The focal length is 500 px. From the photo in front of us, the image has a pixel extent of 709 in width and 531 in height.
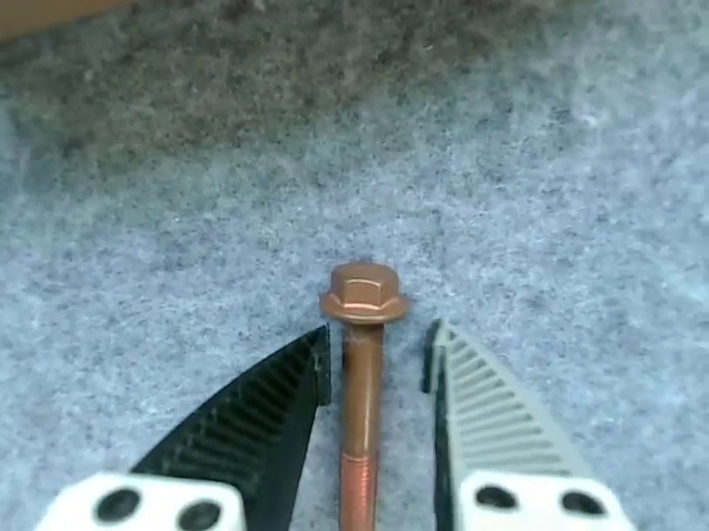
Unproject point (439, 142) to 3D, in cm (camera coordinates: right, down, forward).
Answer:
(1.9, -2.8, 11.4)

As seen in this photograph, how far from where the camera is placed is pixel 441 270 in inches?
4.74

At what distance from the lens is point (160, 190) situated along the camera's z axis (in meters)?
0.115

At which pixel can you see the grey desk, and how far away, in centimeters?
(554, 221), 11.8 centimeters

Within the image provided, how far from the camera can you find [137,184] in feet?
0.377

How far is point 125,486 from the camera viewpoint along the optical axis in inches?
2.90

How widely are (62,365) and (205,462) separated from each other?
0.064 meters

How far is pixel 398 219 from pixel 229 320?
4.8 centimetres

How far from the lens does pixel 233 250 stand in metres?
0.119

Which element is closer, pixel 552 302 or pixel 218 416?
pixel 218 416

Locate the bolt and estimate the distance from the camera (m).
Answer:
[362, 376], 0.114 m

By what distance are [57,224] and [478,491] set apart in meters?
0.106

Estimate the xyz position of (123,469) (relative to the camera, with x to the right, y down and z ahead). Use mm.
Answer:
(-60, 53, 130)

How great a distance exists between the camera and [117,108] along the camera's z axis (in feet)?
0.366

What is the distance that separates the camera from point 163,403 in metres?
0.126

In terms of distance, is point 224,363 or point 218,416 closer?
point 218,416

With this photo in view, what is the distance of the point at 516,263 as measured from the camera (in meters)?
0.120

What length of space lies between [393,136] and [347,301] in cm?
3.9

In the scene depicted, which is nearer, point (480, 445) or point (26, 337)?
point (480, 445)
